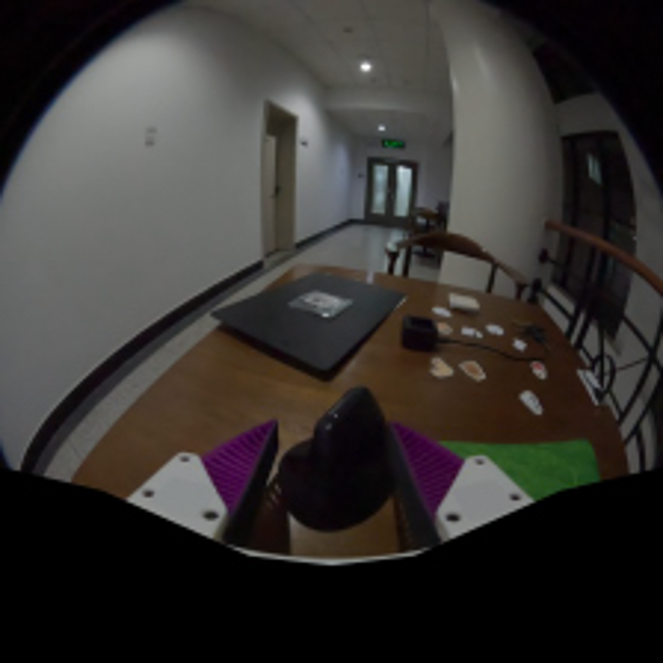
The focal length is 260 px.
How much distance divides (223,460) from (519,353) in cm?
44.4

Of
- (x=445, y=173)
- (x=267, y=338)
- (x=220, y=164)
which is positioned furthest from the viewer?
(x=445, y=173)

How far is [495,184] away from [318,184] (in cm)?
359.4

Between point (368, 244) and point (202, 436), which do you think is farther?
point (368, 244)

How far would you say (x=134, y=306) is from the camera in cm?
139.9

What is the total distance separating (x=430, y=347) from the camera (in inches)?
13.85

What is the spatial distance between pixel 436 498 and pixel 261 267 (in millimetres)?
3267

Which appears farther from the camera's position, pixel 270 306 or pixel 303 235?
pixel 303 235

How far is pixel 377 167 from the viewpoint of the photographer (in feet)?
18.53

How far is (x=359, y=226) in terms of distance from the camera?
6.50m

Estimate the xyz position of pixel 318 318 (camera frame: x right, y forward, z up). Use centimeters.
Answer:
(-2.1, 40.3, 1.9)

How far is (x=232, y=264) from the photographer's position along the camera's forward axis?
2.46m

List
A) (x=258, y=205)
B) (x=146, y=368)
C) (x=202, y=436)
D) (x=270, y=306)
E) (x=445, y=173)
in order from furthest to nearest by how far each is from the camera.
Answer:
(x=445, y=173)
(x=258, y=205)
(x=146, y=368)
(x=270, y=306)
(x=202, y=436)

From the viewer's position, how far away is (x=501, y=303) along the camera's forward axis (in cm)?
54.6

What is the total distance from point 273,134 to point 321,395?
12.126ft

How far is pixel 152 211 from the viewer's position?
1.31 m

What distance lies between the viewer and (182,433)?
0.21 meters

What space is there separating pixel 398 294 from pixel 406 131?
6.00 m

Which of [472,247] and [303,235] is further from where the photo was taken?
[303,235]

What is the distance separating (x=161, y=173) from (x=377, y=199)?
5.89 metres

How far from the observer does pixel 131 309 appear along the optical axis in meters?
1.37

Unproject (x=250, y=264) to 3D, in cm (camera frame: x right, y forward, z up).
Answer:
(-93.3, 279.2, 74.9)

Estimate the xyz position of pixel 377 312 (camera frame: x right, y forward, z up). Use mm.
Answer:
(77, 435, 31)
